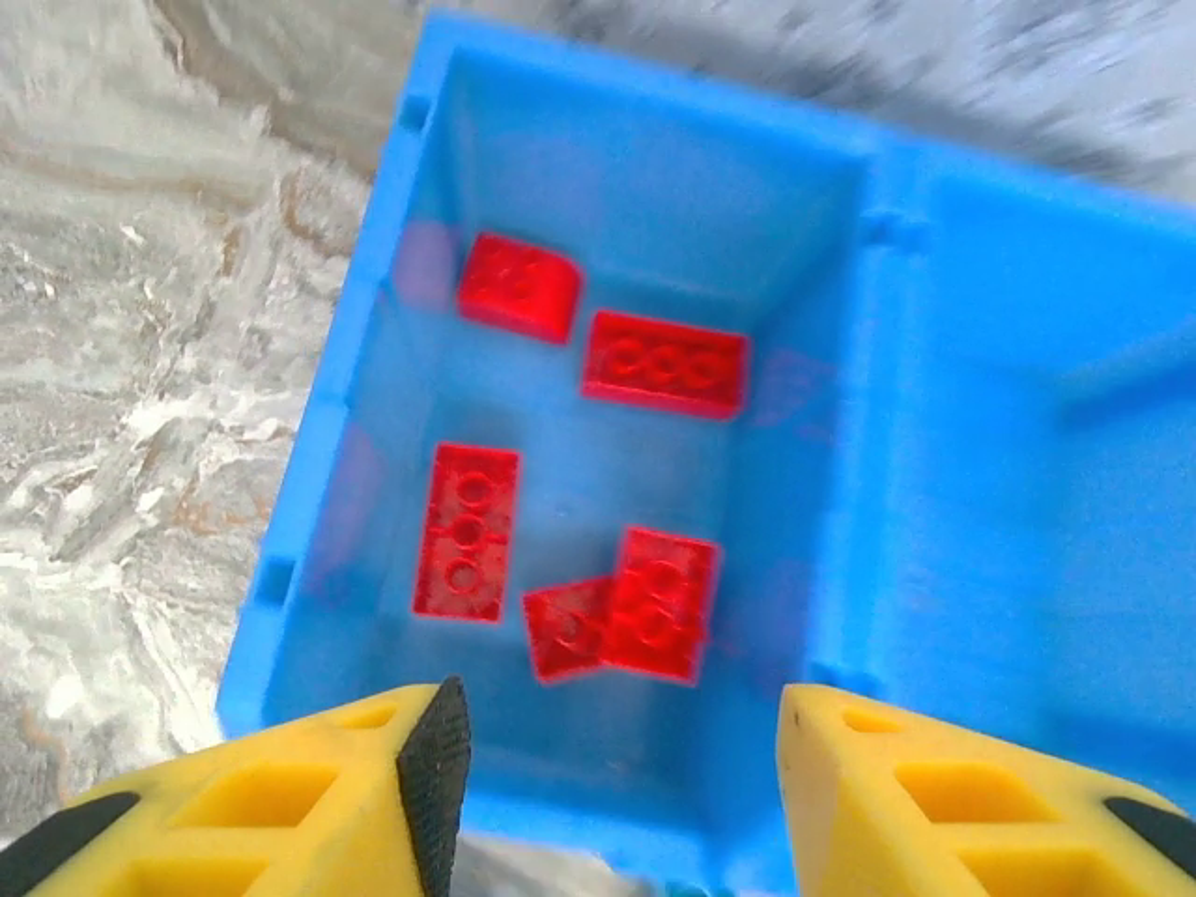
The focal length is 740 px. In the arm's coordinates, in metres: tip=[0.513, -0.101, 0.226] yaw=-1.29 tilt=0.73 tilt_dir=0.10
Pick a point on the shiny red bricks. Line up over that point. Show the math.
Shiny red bricks: pixel (664, 361)
Going straight down, the gripper lands at: (540, 679)
Gap right in the image ~ 0.047 m
Gap up in the image ~ 0.122 m
Image right, in the arm's axes = (cos(yaw), sin(yaw)) = (cos(-1.29), sin(-1.29)) = (0.277, -0.961)
Image up, in the arm's axes = (-sin(yaw), cos(yaw)) = (0.961, 0.277)
Move = gap right * image right + gap up * image up = 0.047 * (0.277, -0.961) + 0.122 * (0.961, 0.277) = (0.130, -0.011) m
New position = tip + move = (0.513, -0.101) + (0.130, -0.011) = (0.643, -0.112) m
Distance to move = sqrt(0.130**2 + (-0.011)**2) = 0.130 m
Already lined up (within 0.02 m)? 0.130 >= 0.02, so no
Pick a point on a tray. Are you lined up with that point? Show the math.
Tray: pixel (617, 206)
Going straight down, the gripper lands at: (540, 679)
Gap right in the image ~ 0.022 m
Gap up in the image ~ 0.172 m
Image right, in the arm's axes = (cos(yaw), sin(yaw)) = (cos(-1.29), sin(-1.29)) = (0.277, -0.961)
Image up, in the arm's axes = (-sin(yaw), cos(yaw)) = (0.961, 0.277)
Move = gap right * image right + gap up * image up = 0.022 * (0.277, -0.961) + 0.172 * (0.961, 0.277) = (0.171, 0.027) m
New position = tip + move = (0.513, -0.101) + (0.171, 0.027) = (0.684, -0.074) m
Distance to move = sqrt(0.171**2 + 0.027**2) = 0.173 m
Lined up (within 0.02 m)? 0.173 >= 0.02, so no
